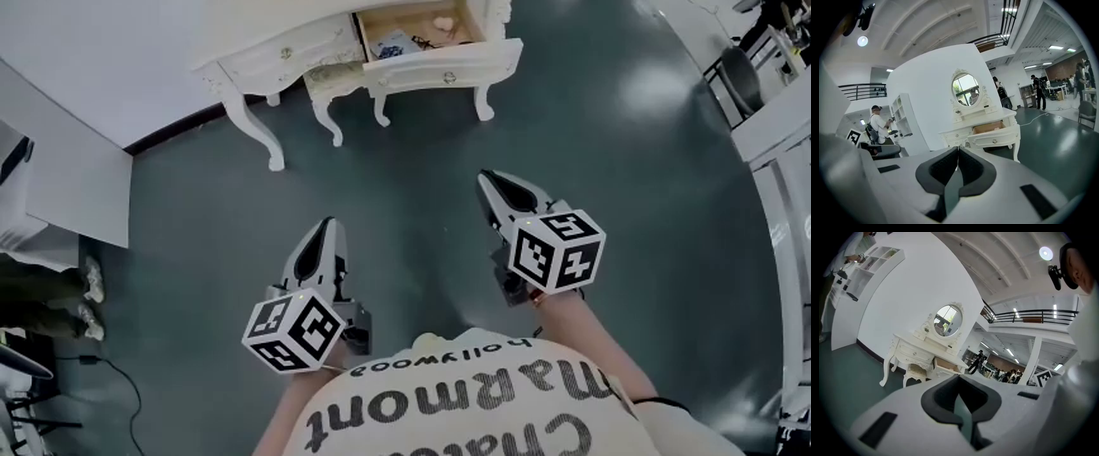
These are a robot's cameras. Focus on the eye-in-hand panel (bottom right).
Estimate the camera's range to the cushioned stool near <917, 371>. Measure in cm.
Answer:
71.4 centimeters from the camera.
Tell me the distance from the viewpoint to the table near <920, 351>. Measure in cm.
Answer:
It's roughly 61.1 centimeters from the lens.
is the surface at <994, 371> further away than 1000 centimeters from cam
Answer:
No
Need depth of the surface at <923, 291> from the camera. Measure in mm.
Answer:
793 millimeters.
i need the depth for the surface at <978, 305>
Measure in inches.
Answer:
Estimated at 49.2 inches.
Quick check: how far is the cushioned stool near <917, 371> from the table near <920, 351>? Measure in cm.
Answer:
It's about 31.0 centimeters.
